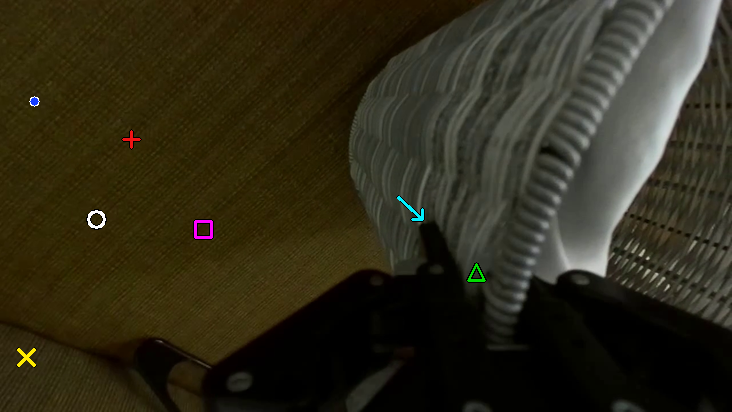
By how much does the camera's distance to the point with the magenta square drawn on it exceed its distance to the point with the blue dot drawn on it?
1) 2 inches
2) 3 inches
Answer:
2)
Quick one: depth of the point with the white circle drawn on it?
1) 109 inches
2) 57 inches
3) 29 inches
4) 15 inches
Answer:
4)
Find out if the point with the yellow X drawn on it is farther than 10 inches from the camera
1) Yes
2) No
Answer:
1)
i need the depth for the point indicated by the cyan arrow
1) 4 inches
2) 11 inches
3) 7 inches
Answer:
3)
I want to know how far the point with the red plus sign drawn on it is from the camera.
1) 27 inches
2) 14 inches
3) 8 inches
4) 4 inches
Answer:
2)
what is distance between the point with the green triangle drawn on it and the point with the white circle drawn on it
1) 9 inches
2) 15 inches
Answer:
2)
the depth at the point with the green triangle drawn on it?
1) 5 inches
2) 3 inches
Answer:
1)
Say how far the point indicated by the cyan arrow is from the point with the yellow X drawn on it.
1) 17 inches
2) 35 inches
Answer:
1)
